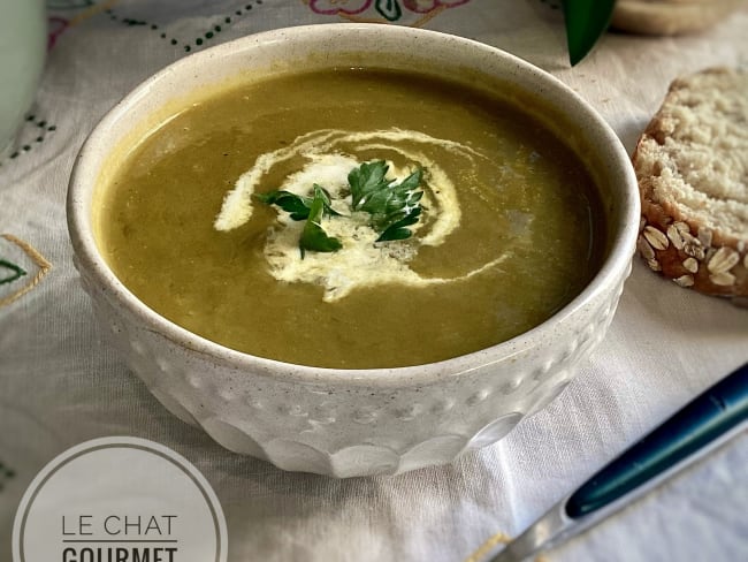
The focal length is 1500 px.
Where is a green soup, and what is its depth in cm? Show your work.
Position in the image: (364, 290)
Opposite edges: (101, 218), (602, 225)
Size in the image = √((602 − 101)² + (225 − 218)²) = 501 px
Physical size ≈ 14.0 cm
Depth = focal length × physical size / size in the image = 1500 × 14.0 / 501 = 41.9 cm
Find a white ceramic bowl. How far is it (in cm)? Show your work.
Position in the image: (353, 397)
Opposite edges: (82, 278), (620, 291)
Size in the image = √((620 − 82)² + (291 − 278)²) = 538 px
Physical size ≈ 13.7 cm
Depth = focal length × physical size / size in the image = 1500 × 13.7 / 538 = 38.2 cm
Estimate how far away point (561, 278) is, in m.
0.407
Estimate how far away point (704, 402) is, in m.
0.390
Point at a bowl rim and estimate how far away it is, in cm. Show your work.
Position in the image: (314, 373)
Opposite edges: (70, 217), (636, 226)
Size in the image = √((636 − 70)² + (226 − 217)²) = 566 px
Physical size ≈ 14.6 cm
Depth = focal length × physical size / size in the image = 1500 × 14.6 / 566 = 38.7 cm
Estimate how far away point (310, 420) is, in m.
0.371
